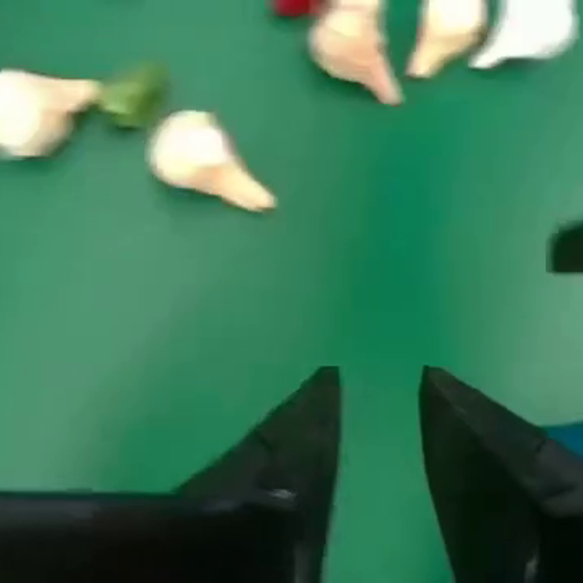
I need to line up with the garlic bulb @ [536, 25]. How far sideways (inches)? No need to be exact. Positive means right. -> 5
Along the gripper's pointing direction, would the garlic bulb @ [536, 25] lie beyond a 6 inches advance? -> yes
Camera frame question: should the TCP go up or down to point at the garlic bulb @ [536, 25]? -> up
